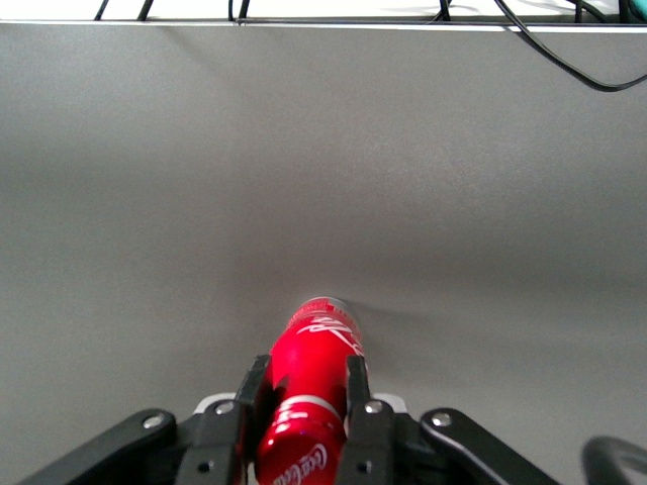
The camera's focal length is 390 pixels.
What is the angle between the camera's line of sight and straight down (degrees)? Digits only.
1
